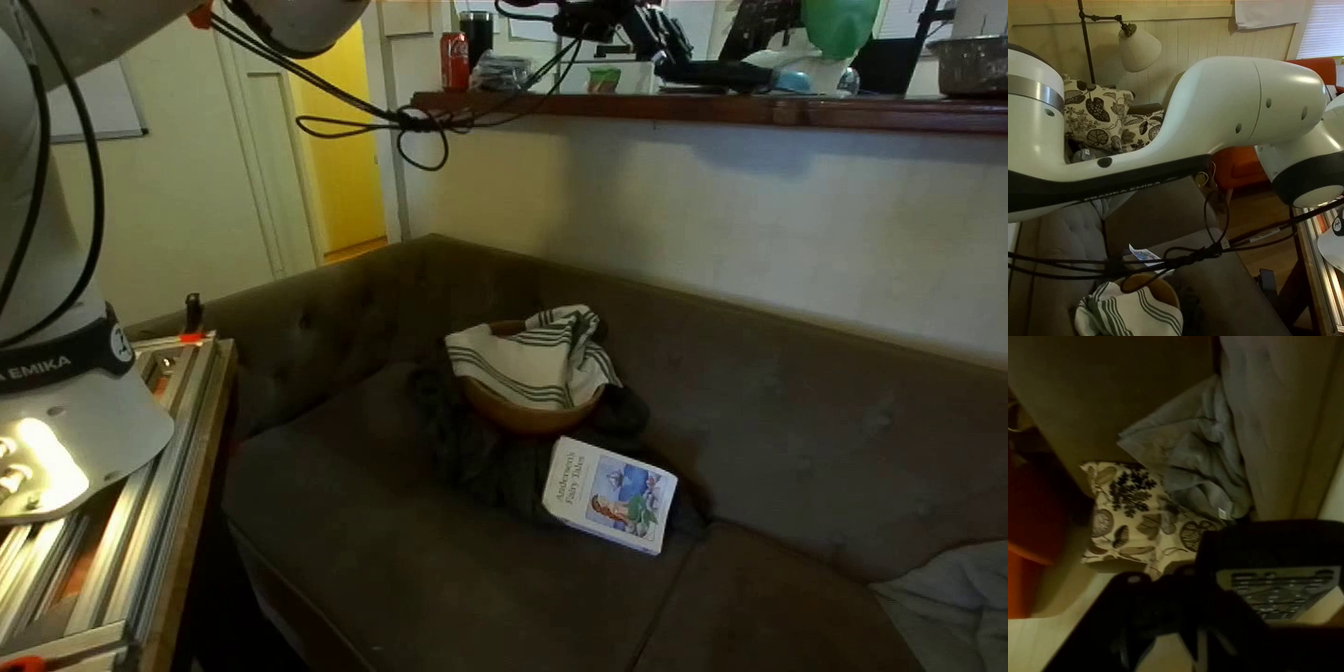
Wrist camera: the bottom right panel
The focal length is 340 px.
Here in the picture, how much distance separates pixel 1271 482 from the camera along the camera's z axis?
0.782 meters

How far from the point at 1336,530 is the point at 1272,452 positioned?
0.591 meters

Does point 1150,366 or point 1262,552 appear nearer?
point 1262,552

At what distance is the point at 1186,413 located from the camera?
0.965 m

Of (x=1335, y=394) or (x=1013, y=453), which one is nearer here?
(x=1335, y=394)

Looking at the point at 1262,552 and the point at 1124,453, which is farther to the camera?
the point at 1124,453

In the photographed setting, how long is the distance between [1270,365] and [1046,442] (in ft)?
3.063

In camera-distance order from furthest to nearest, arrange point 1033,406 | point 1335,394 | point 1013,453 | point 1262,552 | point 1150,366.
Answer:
point 1013,453 → point 1033,406 → point 1150,366 → point 1335,394 → point 1262,552

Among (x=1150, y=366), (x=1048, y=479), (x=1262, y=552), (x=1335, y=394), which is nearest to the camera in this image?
(x=1262, y=552)

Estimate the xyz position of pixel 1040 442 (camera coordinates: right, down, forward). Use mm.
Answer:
(-483, -221, 1295)

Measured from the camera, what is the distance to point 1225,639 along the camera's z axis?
3.30 inches

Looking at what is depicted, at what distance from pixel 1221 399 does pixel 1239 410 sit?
96 mm

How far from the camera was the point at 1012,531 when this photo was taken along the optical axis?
131.9 centimetres

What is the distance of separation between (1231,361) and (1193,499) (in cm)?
41.4

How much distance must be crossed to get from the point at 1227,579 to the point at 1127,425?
941 mm

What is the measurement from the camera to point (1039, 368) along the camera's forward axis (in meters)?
0.912

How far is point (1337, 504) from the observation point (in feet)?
2.474

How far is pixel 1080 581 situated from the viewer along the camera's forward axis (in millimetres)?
1630

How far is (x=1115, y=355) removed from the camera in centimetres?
85.2

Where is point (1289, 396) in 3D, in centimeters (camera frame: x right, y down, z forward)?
(19.0, -18.0, 55.6)

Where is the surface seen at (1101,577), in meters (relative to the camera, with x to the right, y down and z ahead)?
(-0.337, 0.340, 1.624)

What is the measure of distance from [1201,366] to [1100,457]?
475mm

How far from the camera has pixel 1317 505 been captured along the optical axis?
0.877 m
